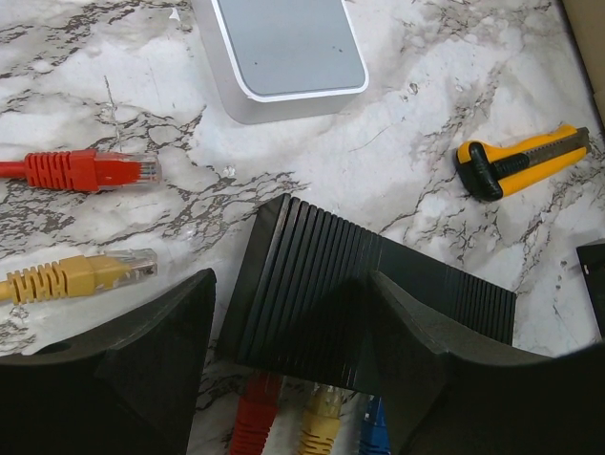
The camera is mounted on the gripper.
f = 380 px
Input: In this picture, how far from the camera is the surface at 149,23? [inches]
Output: 6.4
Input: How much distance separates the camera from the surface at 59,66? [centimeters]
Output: 14.4
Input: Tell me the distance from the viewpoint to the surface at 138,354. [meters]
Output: 0.081
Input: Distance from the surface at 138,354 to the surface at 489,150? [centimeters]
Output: 21.8
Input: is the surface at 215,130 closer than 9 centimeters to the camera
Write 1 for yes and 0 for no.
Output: 0
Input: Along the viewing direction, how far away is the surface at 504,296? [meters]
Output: 0.190
